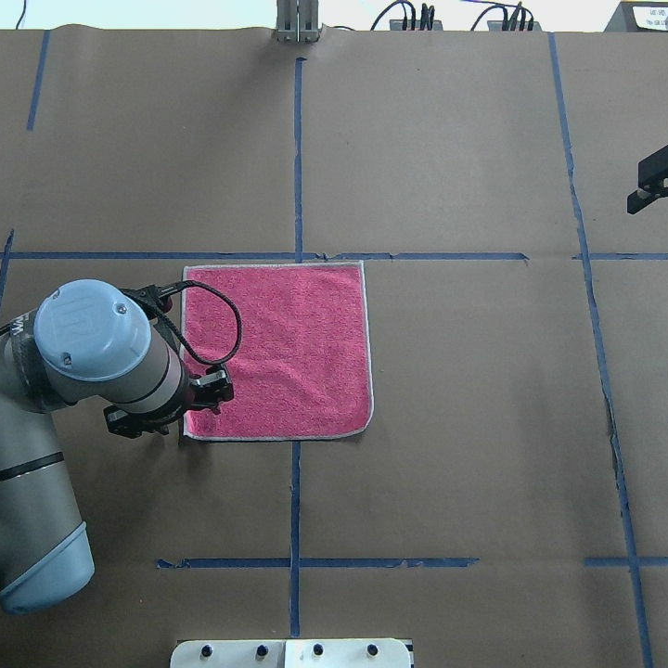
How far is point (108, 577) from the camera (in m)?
0.746
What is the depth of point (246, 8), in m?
1.198
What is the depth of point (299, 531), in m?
0.768
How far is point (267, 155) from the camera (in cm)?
95.7
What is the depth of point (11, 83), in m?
0.994
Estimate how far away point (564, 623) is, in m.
0.736
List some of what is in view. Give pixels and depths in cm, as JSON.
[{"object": "aluminium frame post", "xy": [297, 21], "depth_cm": 99.2}, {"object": "white mounting plate", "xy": [349, 653], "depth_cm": 71.0}]
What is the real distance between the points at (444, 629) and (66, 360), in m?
0.523
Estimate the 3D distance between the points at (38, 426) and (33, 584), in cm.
11.9
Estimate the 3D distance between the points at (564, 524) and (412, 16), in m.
0.872
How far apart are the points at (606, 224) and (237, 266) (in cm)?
52.4
